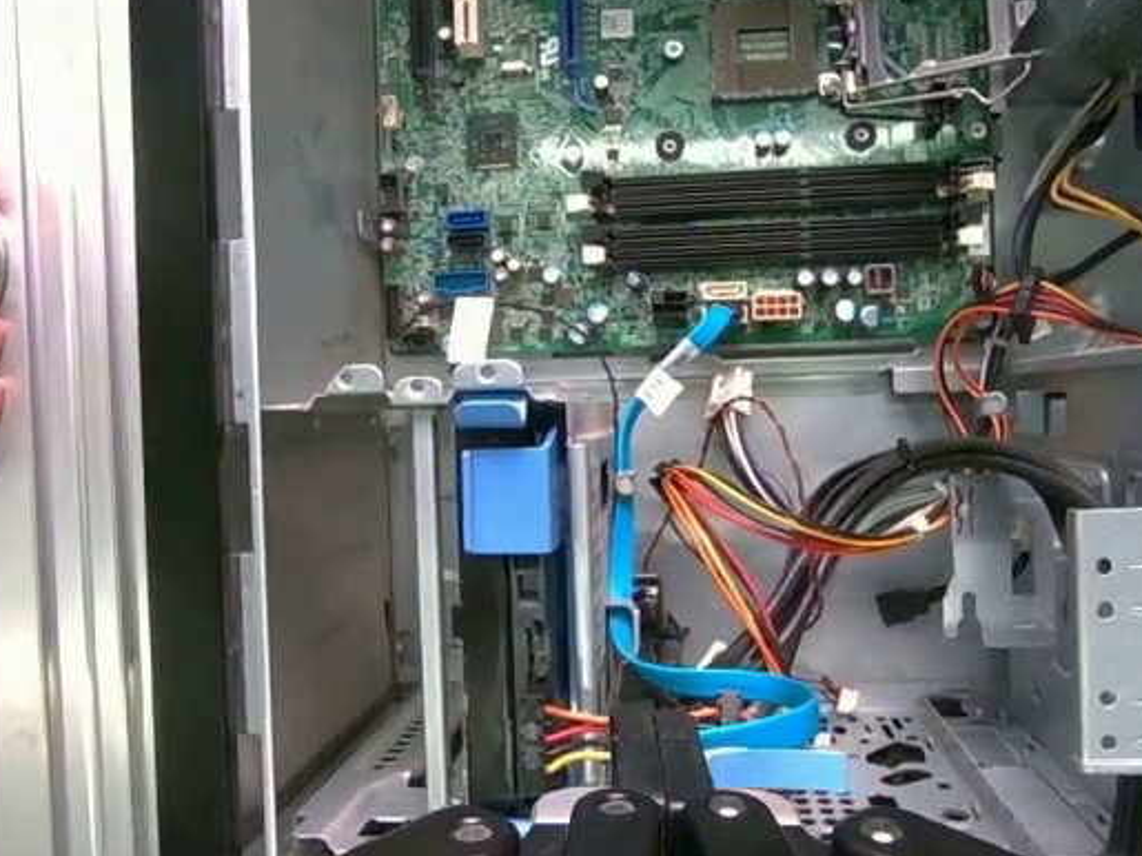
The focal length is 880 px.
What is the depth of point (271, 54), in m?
0.282
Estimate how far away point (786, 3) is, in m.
0.345
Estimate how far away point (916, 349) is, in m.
0.352
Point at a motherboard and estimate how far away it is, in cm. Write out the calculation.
Pixel: (681, 87)
Endpoints: (380, 110), (990, 110)
Apparent size = 990 - 380 = 610 px
Real size ≈ 24.2 cm
Distance = focal length × real size / apparent size = 880 × 24.2 / 610 = 34.9 cm
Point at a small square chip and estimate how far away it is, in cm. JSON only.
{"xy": [495, 131], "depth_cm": 35.7}
